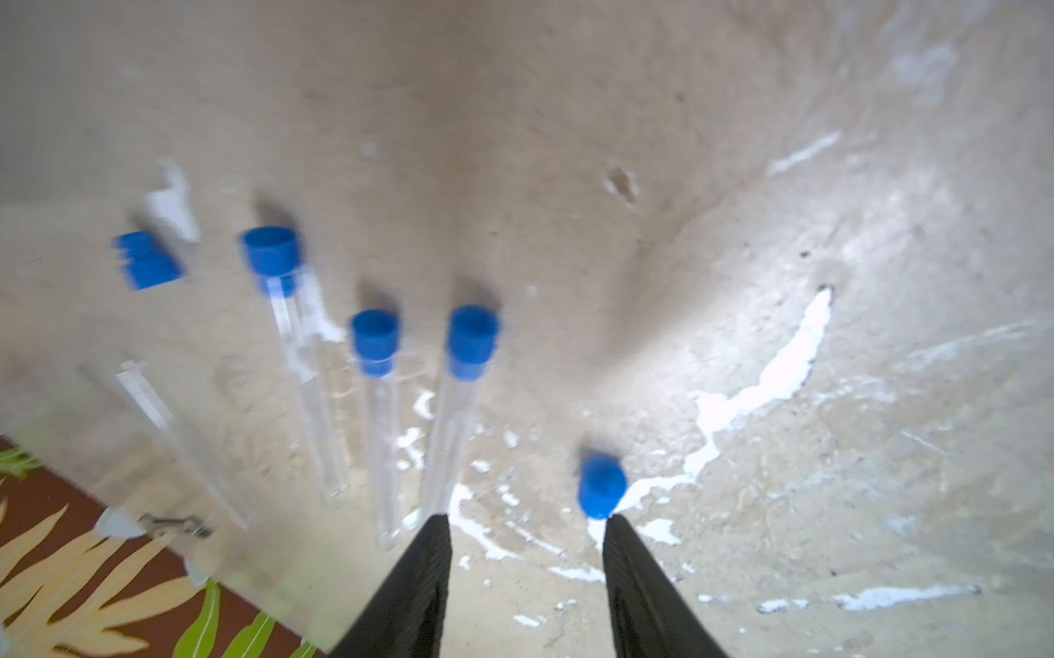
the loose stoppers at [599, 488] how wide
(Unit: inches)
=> 0.7 inches
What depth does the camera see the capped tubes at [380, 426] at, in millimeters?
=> 176 millimeters
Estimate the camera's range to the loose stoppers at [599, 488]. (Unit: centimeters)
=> 13.6 centimeters
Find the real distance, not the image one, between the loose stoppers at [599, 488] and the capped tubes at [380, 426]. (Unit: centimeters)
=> 10.5 centimeters
